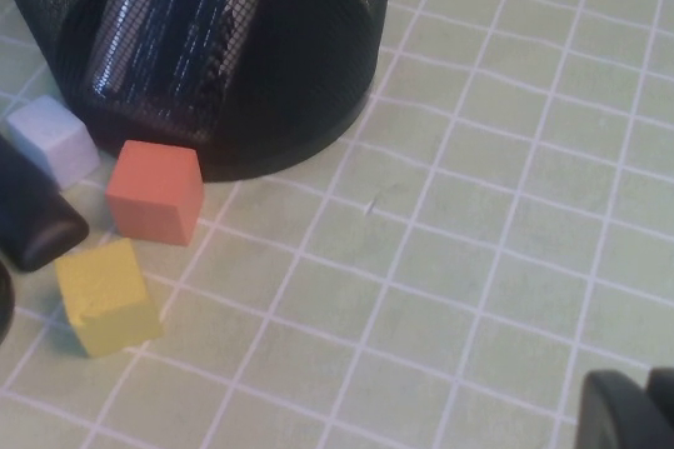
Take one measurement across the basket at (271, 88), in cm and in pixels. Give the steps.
Real size ≈ 17.0 cm
Edge pixels: (54, 78), (373, 78)
Size in the image = 373 - 54 = 319 px
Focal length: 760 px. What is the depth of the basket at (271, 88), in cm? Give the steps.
Depth = focal length × real size / size in the image = 760 × 17.0 / 319 = 40.5 cm
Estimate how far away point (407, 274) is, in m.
0.381
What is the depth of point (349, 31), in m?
0.414
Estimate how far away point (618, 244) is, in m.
0.395
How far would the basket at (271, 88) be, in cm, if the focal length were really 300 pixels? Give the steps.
Depth = focal length × real size / size in the image = 300 × 17.0 / 319 = 16.0 cm
